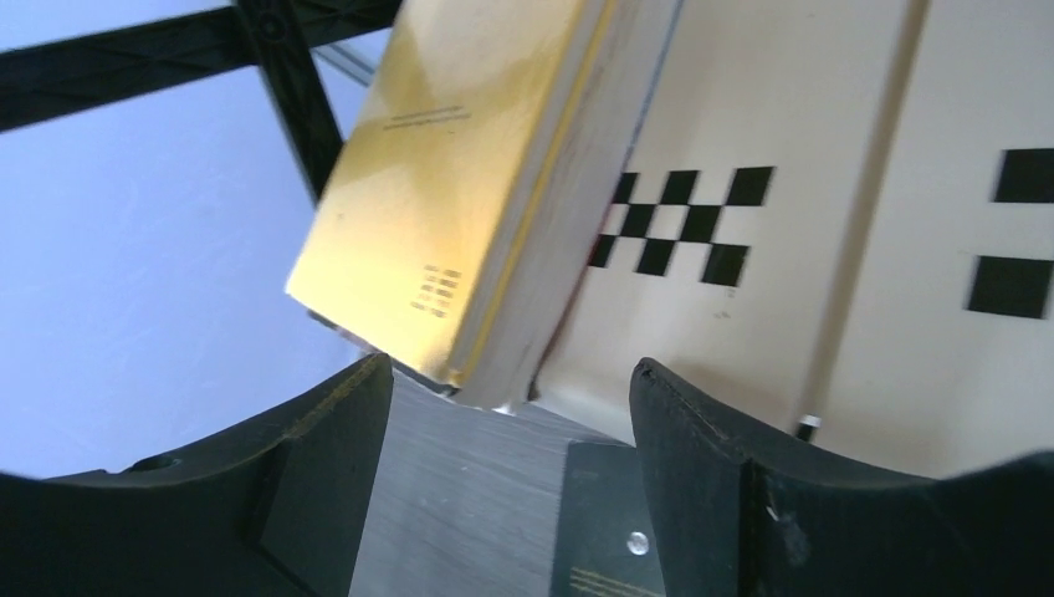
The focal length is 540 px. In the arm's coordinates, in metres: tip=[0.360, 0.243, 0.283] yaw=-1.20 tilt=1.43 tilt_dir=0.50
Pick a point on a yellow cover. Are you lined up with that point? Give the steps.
Yellow cover: at (455, 115)
Spot straight below the gripper: (585, 400)
Error right in the image ≈ -0.017 m
Error up in the image ≈ 0.103 m
Image right, in the arm's axes = (cos(yaw), sin(yaw)) = (cos(-1.20), sin(-1.20)) = (0.362, -0.932)
Image up, in the arm's axes = (-sin(yaw), cos(yaw)) = (0.932, 0.362)
Move = error right × image right + error up × image up = -0.017 × (0.362, -0.932) + 0.103 × (0.932, 0.362) = (0.090, 0.053) m
Goal = tip + move = (0.360, 0.243) + (0.090, 0.053) = (0.450, 0.296) m
Distance to move = √(0.090² + 0.053²) = 0.104 m
Lined up (within 0.02 m)? 0.104 ≥ 0.02, so no
